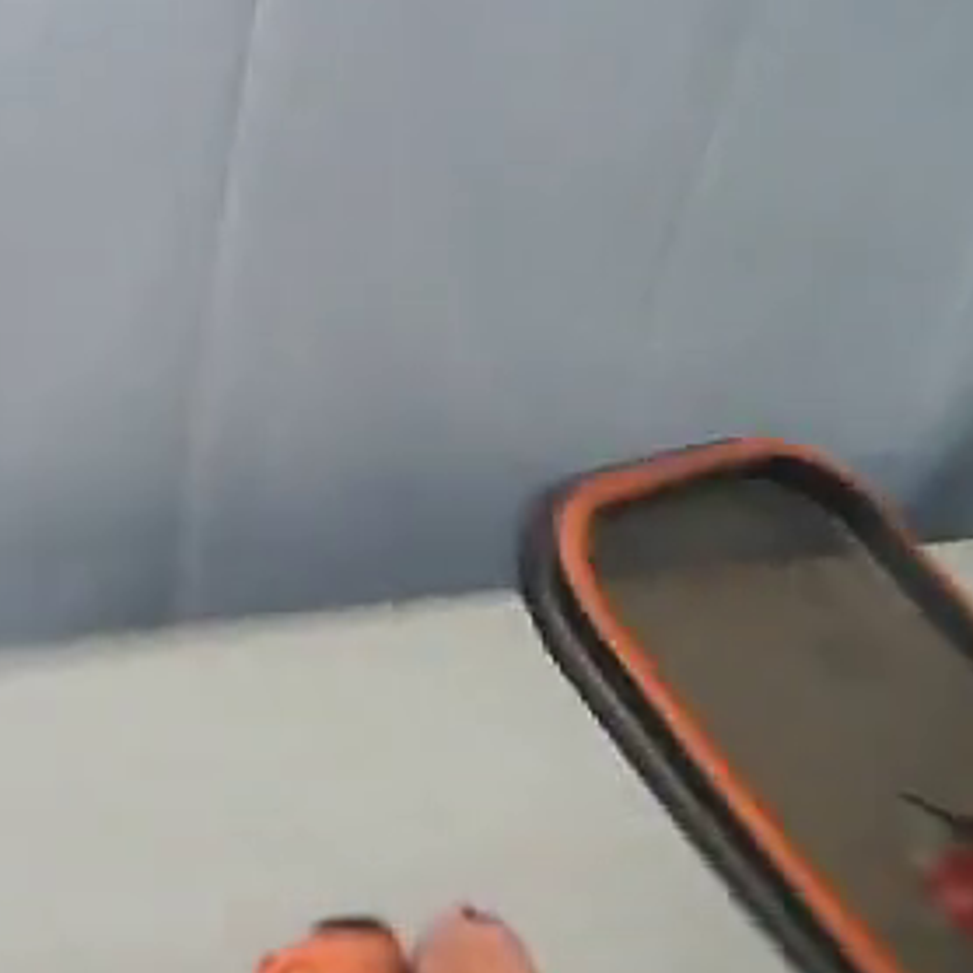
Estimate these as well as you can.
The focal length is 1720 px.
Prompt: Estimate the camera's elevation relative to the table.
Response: 38.8 centimetres

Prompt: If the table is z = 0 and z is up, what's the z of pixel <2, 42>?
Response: 21.8 centimetres

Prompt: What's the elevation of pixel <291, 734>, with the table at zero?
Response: 0.0 centimetres

